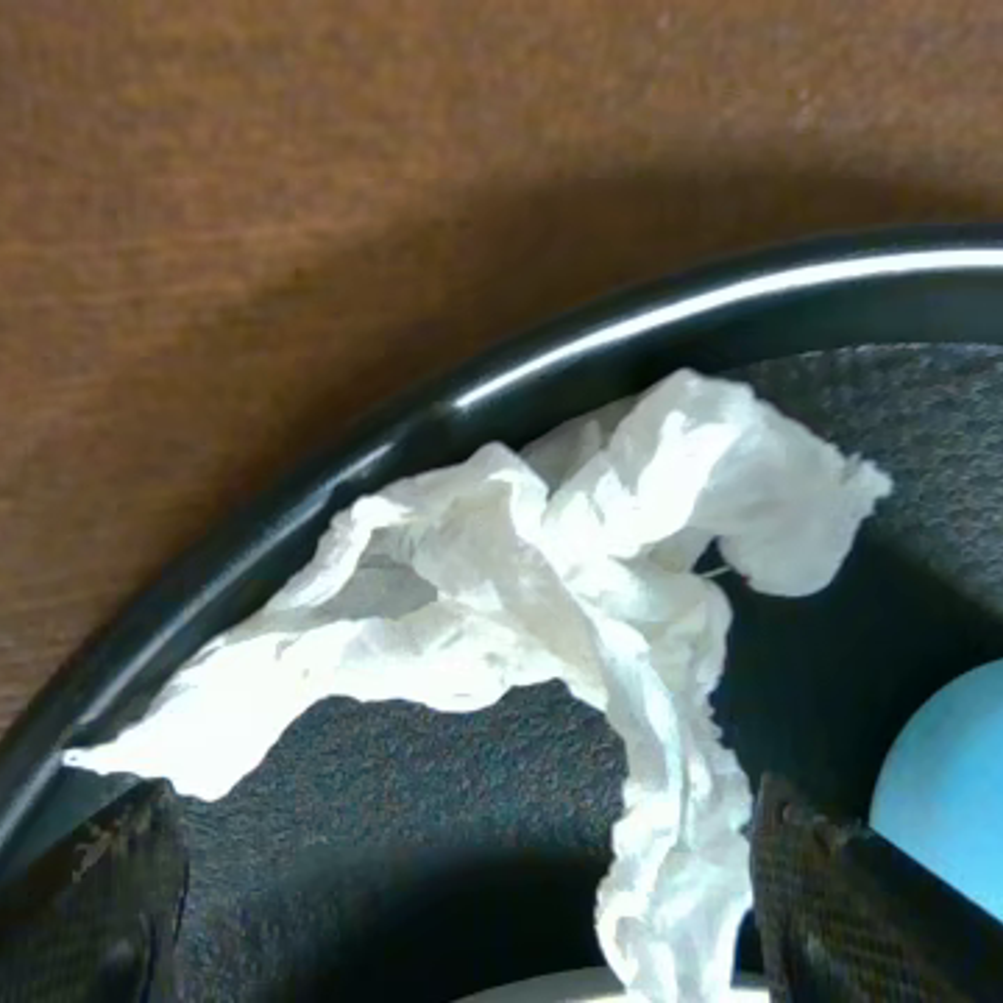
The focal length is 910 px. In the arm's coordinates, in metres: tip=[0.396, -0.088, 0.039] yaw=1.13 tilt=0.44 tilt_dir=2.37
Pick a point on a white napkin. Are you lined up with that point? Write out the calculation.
White napkin: at (494, 580)
Where the gripper would land: (424, 705)
Error right in the image ≈ 0.006 m
Error up in the image ≈ 0.023 m
Image right, in the arm's axes = (cos(yaw), sin(yaw)) = (cos(1.13), sin(1.13)) = (0.427, 0.904)
Image up, in the arm's axes = (-sin(yaw), cos(yaw)) = (-0.904, 0.427)
Move = error right × image right + error up × image up = 0.006 × (0.427, 0.904) + 0.023 × (-0.904, 0.427) = (-0.018, 0.015) m
New position = tip + move = (0.396, -0.088) + (-0.018, 0.015) = (0.378, -0.073) m
Distance to move = √((-0.018)² + 0.015²) = 0.023 m
Lined up (within 0.02 m)? 0.023 ≥ 0.02, so no
